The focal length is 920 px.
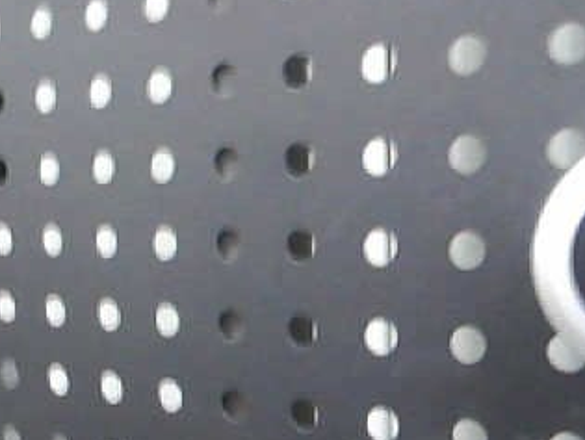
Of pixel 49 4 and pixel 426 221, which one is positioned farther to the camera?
pixel 49 4

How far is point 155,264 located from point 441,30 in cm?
7.7

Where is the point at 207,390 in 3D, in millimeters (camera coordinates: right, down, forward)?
(-18, 36, 192)

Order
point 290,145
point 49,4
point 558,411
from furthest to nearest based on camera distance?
1. point 49,4
2. point 290,145
3. point 558,411

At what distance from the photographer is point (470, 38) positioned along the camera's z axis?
161 mm

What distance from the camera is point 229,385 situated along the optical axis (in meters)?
0.190

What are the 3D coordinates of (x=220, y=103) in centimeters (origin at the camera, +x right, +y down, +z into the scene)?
(-1.5, -2.4, 18.7)

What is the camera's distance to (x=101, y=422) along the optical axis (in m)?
0.207

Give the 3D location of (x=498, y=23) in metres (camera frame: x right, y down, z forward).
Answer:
(0.034, -0.033, 0.158)

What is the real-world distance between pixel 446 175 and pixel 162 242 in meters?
0.064

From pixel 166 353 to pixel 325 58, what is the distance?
71mm

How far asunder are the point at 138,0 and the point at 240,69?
0.028 meters

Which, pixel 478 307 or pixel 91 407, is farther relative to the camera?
pixel 91 407

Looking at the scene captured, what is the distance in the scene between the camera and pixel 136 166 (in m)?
0.197

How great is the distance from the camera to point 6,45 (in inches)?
8.24

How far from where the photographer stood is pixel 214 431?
7.61 inches

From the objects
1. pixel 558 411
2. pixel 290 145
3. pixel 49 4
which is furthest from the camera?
pixel 49 4

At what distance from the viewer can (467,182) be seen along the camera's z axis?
0.162 metres

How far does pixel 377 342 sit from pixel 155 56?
7.5 cm

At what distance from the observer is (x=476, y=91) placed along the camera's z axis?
16.1 centimetres

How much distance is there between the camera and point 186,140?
0.191m

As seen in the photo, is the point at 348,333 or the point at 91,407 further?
the point at 91,407

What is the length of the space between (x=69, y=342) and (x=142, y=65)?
0.214 feet
